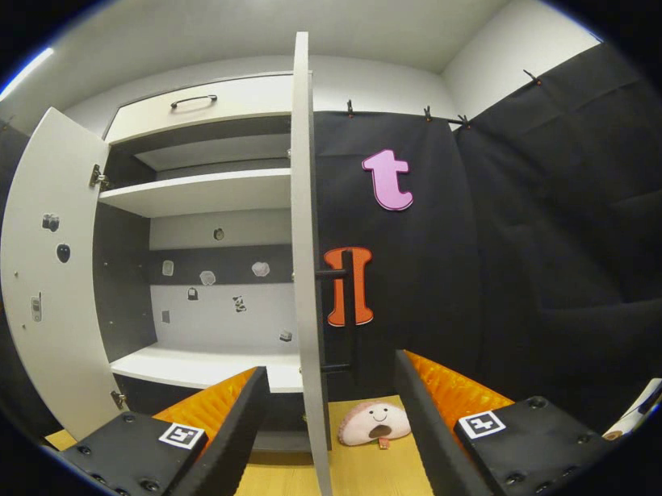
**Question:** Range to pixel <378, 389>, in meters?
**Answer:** 0.658 m

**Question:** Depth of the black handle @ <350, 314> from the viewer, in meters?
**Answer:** 0.176 m

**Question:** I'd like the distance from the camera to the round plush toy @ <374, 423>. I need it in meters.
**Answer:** 0.415 m

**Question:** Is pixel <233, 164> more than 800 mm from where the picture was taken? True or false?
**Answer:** False

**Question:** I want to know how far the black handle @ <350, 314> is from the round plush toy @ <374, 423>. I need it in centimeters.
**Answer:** 43.8 cm

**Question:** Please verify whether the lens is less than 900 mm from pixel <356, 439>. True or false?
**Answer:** True

